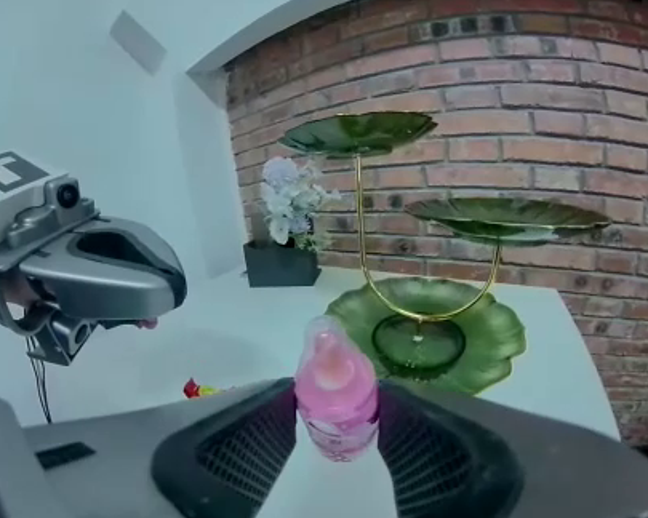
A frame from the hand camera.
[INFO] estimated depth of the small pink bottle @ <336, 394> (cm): 9.1
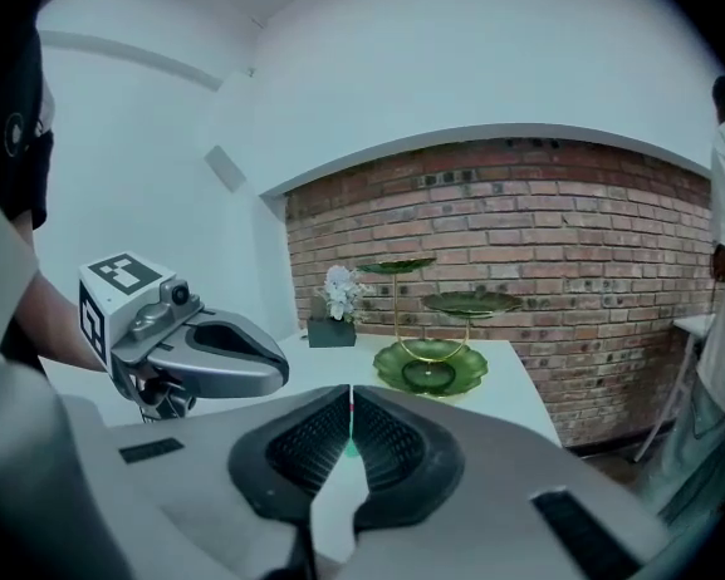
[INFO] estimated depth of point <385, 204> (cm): 71.7
